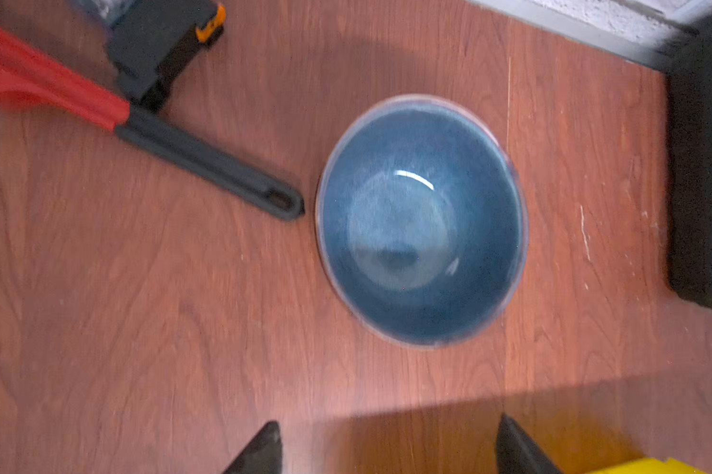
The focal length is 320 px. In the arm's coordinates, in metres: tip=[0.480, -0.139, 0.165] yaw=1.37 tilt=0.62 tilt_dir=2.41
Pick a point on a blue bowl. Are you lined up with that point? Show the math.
Blue bowl: at (419, 198)
Where the gripper would land if lowered straight down: (318, 339)
Offset right in the image ≈ 0.075 m
Offset up in the image ≈ 0.099 m
Image right, in the arm's axes = (cos(yaw), sin(yaw)) = (cos(1.37), sin(1.37)) = (0.199, 0.980)
Image up, in the arm's axes = (-sin(yaw), cos(yaw)) = (-0.980, 0.199)
Move = offset right × image right + offset up × image up = 0.075 × (0.199, 0.980) + 0.099 × (-0.980, 0.199) = (-0.082, 0.093) m
Target = tip + move = (0.480, -0.139) + (-0.082, 0.093) = (0.398, -0.046) m
Length of the move = √((-0.082)² + 0.093²) = 0.124 m
Lined up (within 0.02 m)? 0.124 ≥ 0.02, so no
